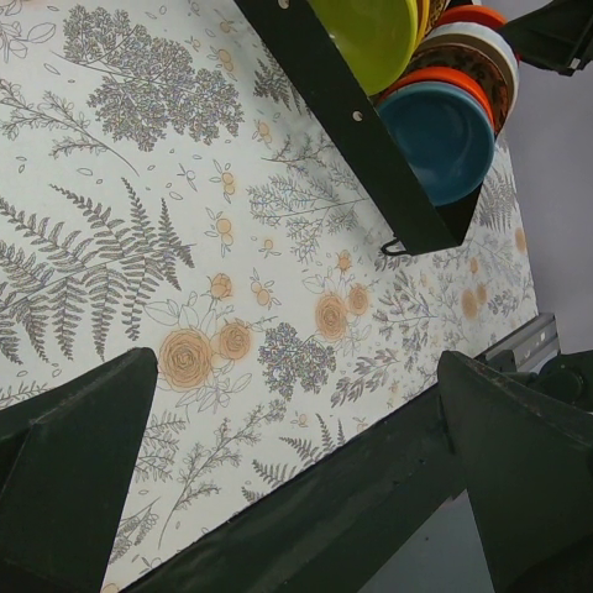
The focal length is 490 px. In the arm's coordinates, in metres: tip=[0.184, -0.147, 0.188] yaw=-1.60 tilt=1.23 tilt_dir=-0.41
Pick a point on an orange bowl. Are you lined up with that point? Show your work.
Orange bowl: pixel (454, 77)
Spot straight below the gripper: (75, 373)
Offset right in the picture: about 0.242 m
Offset up in the picture: about 0.250 m
Picture right, in the arm's axes = (cos(yaw), sin(yaw)) = (cos(-1.60), sin(-1.60)) = (-0.029, -1.000)
Picture up, in the arm's axes = (-sin(yaw), cos(yaw)) = (1.000, -0.029)
Move = offset right * picture right + offset up * picture up = 0.242 * (-0.029, -1.000) + 0.250 * (1.000, -0.029) = (0.243, -0.249) m
New position = tip + move = (0.184, -0.147) + (0.243, -0.249) = (0.427, -0.396) m
Length of the move = sqrt(0.243^2 + (-0.249)^2) = 0.348 m
Lined up (within 0.02 m)? 0.348 >= 0.02, so no
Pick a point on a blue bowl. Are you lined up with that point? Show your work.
Blue bowl: pixel (437, 124)
Spot straight below the gripper: (75, 373)
Offset right in the picture: about 0.260 m
Offset up in the picture: about 0.226 m
Picture right, in the arm's axes = (cos(yaw), sin(yaw)) = (cos(-1.60), sin(-1.60)) = (-0.029, -1.000)
Picture up, in the arm's axes = (-sin(yaw), cos(yaw)) = (1.000, -0.029)
Move = offset right * picture right + offset up * picture up = 0.260 * (-0.029, -1.000) + 0.226 * (1.000, -0.029) = (0.218, -0.267) m
New position = tip + move = (0.184, -0.147) + (0.218, -0.267) = (0.402, -0.414) m
Length of the move = sqrt(0.218^2 + (-0.267)^2) = 0.345 m
Lined up (within 0.02 m)? 0.345 >= 0.02, so no
